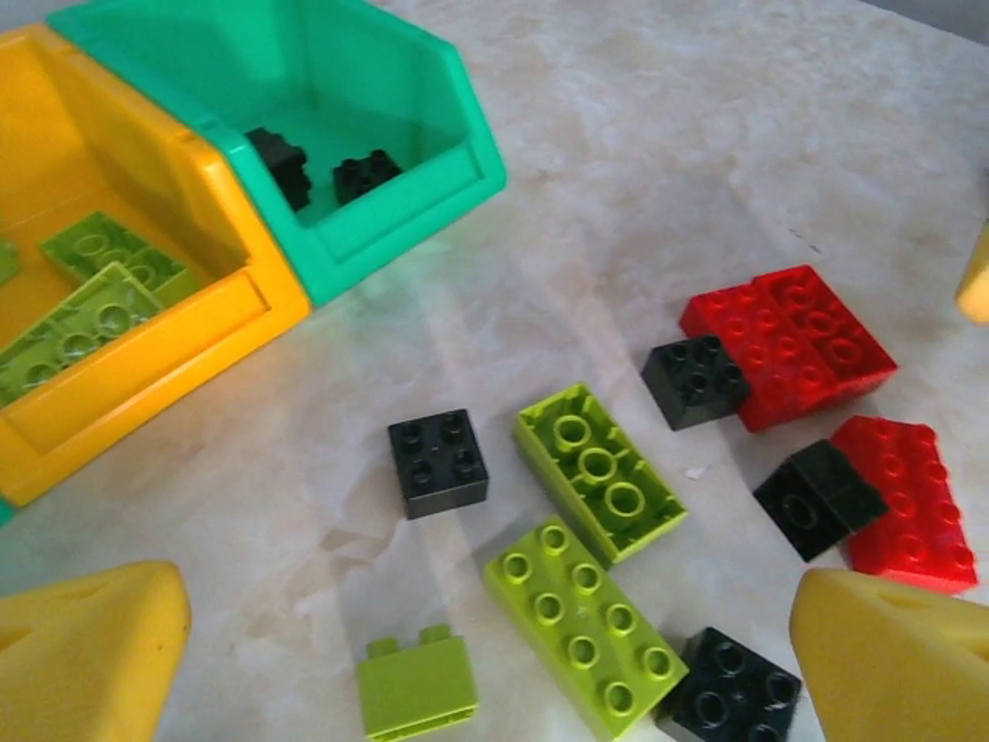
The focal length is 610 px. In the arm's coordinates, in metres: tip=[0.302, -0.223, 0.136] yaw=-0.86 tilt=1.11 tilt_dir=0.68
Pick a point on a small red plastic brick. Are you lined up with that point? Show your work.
Small red plastic brick: at (791, 382)
Where the gripper would land, going straight down: (466, 703)
Offset right in the picture ≈ 0.131 m
Offset up in the picture ≈ 0.121 m
Picture right, in the arm's axes = (cos(yaw), sin(yaw)) = (cos(-0.86), sin(-0.86)) = (0.652, -0.758)
Picture up, in the arm's axes = (-sin(yaw), cos(yaw)) = (0.758, 0.652)
Move = offset right × picture right + offset up × picture up = 0.131 × (0.652, -0.758) + 0.121 × (0.758, 0.652) = (0.177, -0.020) m
New position = tip + move = (0.302, -0.223) + (0.177, -0.020) = (0.479, -0.243) m
Length of the move = √(0.177² + (-0.020)²) = 0.178 m
Lined up (within 0.02 m)? 0.178 ≥ 0.02, so no
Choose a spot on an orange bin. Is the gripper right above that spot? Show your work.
Orange bin: at (87, 147)
Where the gripper would land, going straight down: (466, 703)
Offset right in the picture ≈ -0.197 m
Offset up in the picture ≈ 0.245 m
Picture right, in the arm's axes = (cos(yaw), sin(yaw)) = (cos(-0.86), sin(-0.86)) = (0.652, -0.758)
Picture up, in the arm's axes = (-sin(yaw), cos(yaw)) = (0.758, 0.652)
Move = offset right × picture right + offset up × picture up = -0.197 × (0.652, -0.758) + 0.245 × (0.758, 0.652) = (0.057, 0.309) m
New position = tip + move = (0.302, -0.223) + (0.057, 0.309) = (0.359, 0.086) m
Length of the move = √(0.057² + 0.309²) = 0.314 m
Lined up (within 0.02 m)? 0.314 ≥ 0.02, so no
